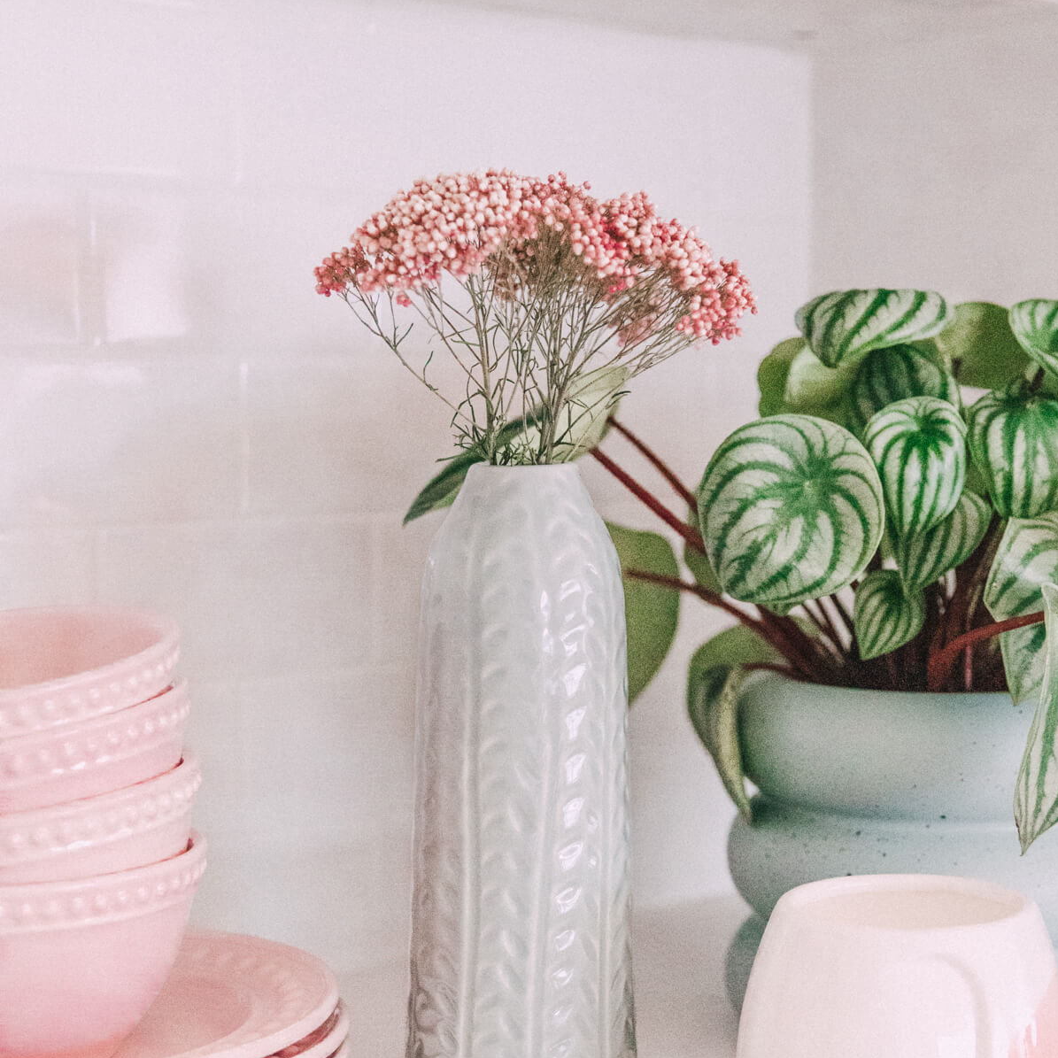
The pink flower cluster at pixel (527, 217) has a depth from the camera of 90.4 cm.
